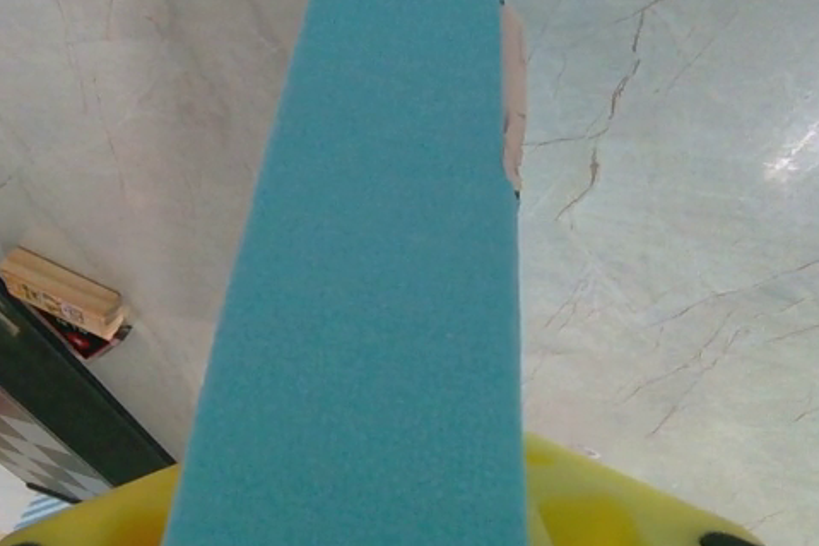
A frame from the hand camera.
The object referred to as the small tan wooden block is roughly 2.7 inches long.
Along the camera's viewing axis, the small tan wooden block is 13.2 inches out.
